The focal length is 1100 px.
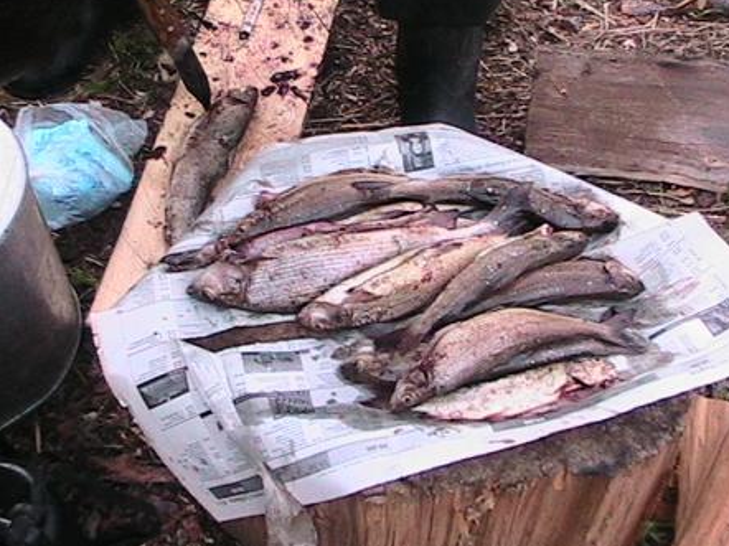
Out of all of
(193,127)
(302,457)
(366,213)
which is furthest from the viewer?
(193,127)

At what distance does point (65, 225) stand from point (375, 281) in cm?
117

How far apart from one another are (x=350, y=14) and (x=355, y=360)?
6.41ft

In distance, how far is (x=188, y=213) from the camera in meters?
2.62

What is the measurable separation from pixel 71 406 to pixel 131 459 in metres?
0.22

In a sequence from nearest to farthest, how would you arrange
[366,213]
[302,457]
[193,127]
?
1. [302,457]
2. [366,213]
3. [193,127]

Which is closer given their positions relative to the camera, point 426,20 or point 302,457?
point 302,457

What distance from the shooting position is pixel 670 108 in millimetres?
3355

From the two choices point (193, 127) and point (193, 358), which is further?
point (193, 127)

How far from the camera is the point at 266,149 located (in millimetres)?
2491

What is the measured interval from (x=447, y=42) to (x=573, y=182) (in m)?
0.79

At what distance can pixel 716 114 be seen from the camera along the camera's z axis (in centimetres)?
334

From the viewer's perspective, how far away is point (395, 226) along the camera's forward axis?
230 centimetres

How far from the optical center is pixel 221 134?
2780 millimetres

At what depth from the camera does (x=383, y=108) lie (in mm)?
3420

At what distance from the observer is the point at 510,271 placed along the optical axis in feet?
7.12

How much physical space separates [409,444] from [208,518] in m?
0.78

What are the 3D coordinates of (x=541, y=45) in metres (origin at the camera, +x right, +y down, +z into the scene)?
(0.58, -0.75, 3.65)

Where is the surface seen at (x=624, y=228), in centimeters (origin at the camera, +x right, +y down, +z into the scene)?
(54, -9, 233)

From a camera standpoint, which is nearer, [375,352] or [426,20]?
[375,352]

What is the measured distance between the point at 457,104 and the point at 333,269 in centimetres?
110

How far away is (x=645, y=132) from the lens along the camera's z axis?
329 centimetres

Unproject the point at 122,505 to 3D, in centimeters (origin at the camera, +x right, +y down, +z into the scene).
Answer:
(-54, 52, 242)
